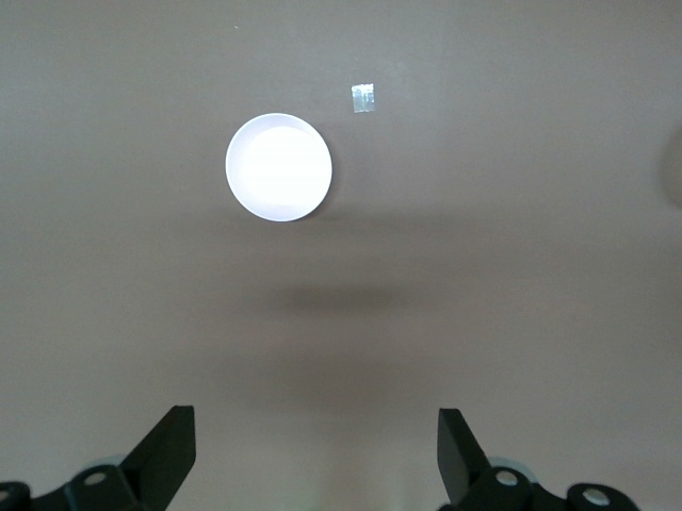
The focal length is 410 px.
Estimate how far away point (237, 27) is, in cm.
45.6
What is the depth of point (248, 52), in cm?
46.3
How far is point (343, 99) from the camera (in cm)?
47.5
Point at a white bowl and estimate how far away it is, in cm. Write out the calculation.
Position in the image: (278, 160)
Opposite edges: (278, 113), (278, 220)
Size in the image = 220 - 113 = 107 px
True size: about 12.5 cm
Distance = focal length * true size / size in the image = 410 * 12.5 / 107 = 47.9 cm
